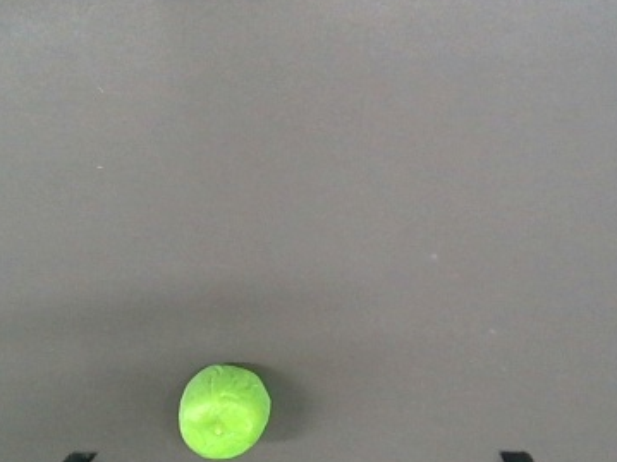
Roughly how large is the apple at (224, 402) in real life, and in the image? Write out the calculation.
Physical size ~ 7.8 cm
Endpoints: (224, 364), (224, 459)
Size in pixels = 459 - 364 = 95 px
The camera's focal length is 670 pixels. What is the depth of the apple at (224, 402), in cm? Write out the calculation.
Depth = focal length * physical size / size in pixels = 670 * 7.8 / 95 = 55.0 cm
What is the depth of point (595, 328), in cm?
58.4
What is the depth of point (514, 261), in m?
0.57
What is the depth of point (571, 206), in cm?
55.9
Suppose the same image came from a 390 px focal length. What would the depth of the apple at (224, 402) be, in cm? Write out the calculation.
Depth = focal length * physical size / size in pixels = 390 * 7.8 / 95 = 32.0 cm
